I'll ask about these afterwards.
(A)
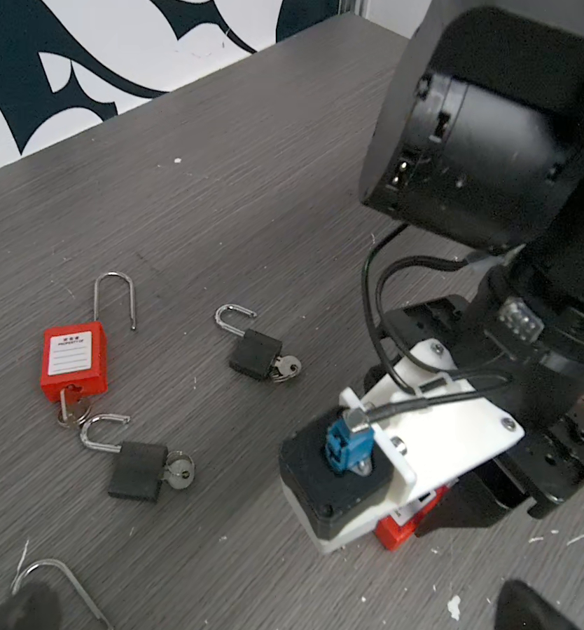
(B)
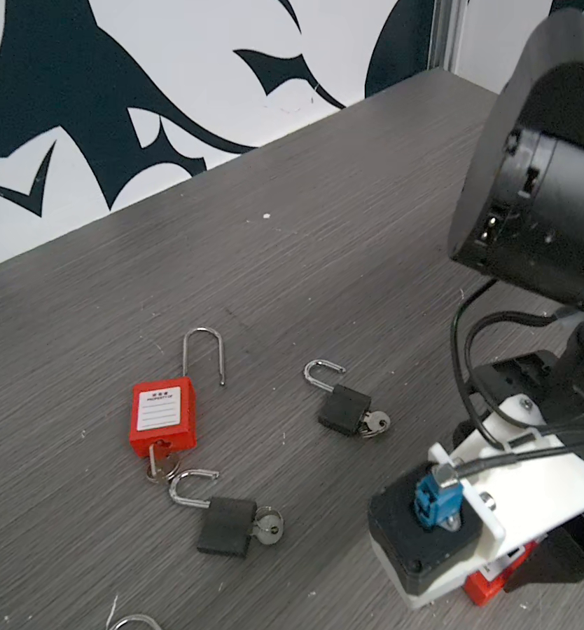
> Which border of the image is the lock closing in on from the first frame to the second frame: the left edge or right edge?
Right edge
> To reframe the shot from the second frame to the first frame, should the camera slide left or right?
Right
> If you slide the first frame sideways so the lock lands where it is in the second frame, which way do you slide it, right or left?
Right
